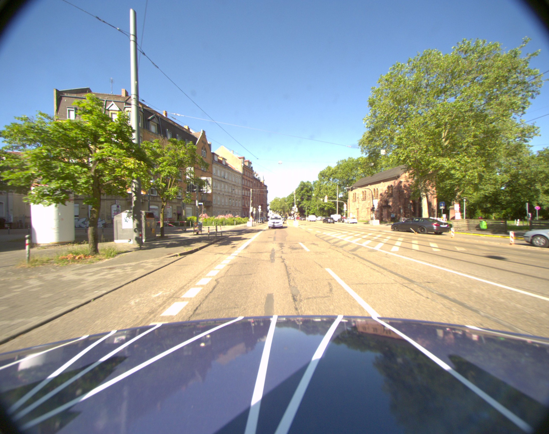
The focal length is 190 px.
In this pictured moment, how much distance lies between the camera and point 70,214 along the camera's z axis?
9667 mm

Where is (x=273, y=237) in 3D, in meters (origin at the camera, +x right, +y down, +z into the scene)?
(-0.18, 1.47, 15.15)

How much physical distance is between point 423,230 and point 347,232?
20.5 ft

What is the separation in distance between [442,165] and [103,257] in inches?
1214

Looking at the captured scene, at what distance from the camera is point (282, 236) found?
16655 millimetres

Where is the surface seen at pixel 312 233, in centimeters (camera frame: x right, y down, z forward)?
(364, 142, 1885)

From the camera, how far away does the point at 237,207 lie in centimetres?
5702

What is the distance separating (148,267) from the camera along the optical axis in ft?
21.9

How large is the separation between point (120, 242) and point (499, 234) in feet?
92.8

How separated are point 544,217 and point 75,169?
8627cm

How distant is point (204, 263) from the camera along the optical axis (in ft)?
24.1

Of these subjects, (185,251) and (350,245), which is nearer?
(185,251)

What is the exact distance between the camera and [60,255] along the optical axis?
805 cm

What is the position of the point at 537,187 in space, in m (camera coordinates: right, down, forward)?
(49.28, -5.90, 36.32)

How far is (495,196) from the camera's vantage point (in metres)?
45.8

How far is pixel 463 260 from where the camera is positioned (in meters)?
7.60

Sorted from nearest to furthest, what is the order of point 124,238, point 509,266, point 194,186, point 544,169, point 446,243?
point 509,266 < point 124,238 < point 446,243 < point 194,186 < point 544,169

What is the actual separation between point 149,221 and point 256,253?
7.01 meters

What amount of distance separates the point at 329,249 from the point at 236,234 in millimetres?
10785

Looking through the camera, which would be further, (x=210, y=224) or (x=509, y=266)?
(x=210, y=224)

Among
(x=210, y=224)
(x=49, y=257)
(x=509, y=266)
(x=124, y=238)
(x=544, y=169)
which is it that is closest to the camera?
(x=509, y=266)

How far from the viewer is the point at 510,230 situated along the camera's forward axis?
19.6m

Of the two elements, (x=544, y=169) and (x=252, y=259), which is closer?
(x=252, y=259)
